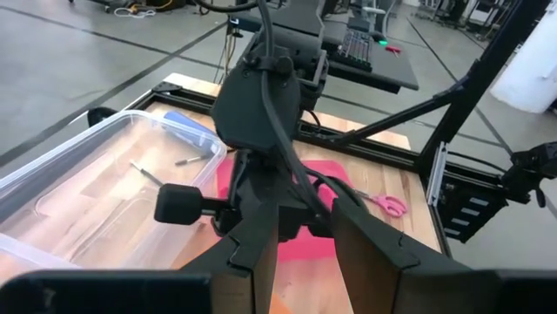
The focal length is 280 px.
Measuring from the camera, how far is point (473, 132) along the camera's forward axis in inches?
117.33

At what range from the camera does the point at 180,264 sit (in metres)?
0.42

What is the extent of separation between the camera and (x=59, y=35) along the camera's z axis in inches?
113.87

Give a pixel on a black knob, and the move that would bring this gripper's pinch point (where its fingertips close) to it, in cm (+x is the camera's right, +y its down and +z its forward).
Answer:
(178, 202), offset (-9.9, 1.8, 13.6)

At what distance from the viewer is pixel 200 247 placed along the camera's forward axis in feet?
1.49

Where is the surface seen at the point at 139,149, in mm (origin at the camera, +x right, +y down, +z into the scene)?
(-299, -21, 594)

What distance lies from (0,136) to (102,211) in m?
1.89

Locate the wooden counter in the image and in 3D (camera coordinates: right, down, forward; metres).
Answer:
[392,184], at (0.266, 0.059, 0.673)

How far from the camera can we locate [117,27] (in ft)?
10.92

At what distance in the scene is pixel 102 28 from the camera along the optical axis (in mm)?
3242

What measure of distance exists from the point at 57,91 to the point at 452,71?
185.37 inches

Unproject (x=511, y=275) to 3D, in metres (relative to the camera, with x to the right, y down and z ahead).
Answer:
(0.029, 0.014, 0.035)

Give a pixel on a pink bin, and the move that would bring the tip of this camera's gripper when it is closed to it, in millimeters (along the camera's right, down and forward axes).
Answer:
(307, 248), offset (36, 133, 376)

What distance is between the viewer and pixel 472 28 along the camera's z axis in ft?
17.70

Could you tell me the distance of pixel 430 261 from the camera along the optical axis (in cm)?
6.1

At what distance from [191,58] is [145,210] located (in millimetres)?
2974

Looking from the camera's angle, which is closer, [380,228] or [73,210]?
[380,228]

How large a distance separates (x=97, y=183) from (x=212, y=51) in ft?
10.36

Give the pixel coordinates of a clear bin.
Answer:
[105, 187]

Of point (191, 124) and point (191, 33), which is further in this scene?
point (191, 33)

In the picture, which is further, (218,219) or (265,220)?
(218,219)
